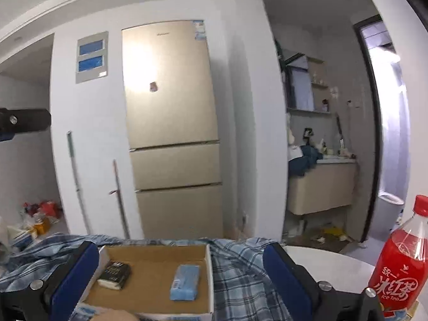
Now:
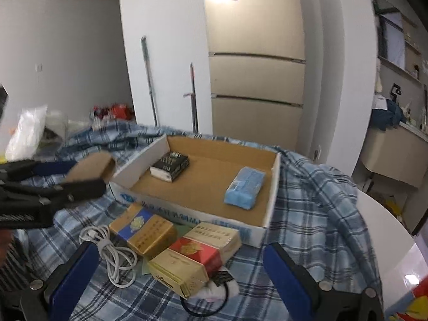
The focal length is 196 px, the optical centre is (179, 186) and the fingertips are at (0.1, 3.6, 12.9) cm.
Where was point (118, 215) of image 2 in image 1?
out of view
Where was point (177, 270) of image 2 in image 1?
out of view
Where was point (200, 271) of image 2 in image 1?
out of view
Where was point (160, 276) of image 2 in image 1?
out of view
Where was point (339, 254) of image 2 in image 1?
[282, 307]
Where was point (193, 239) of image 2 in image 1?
out of view
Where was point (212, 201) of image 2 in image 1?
[161, 301]
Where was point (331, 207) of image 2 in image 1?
[264, 274]
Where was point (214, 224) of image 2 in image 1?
out of view
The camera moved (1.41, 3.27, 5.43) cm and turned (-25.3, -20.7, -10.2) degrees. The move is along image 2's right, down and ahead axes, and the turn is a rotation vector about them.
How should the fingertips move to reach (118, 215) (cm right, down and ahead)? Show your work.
Same point in image 1: out of view, so can't triangulate
Depth by eye ~ 29.8 cm
Right of the camera ~ -9.7 cm
Down from the camera ~ 4.5 cm
From the fingertips = (right, down, depth) - fingertips = (-9.7, 4.5, 29.8) - (0.1, 3.6, 12.9) = (-9.8, 0.9, 16.9) cm
Would closing now pinch that exact spot? no
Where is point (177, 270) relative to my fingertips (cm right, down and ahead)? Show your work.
Same point in image 1: out of view, so can't triangulate
Depth by eye ~ 16.5 cm
Right of the camera ~ -0.1 cm
Down from the camera ~ 7.6 cm
From the fingertips = (right, down, depth) - fingertips = (-0.1, 7.6, 16.5) - (0.1, 3.6, 12.9) = (-0.2, 4.0, 3.6) cm
Would closing now pinch that exact spot? no
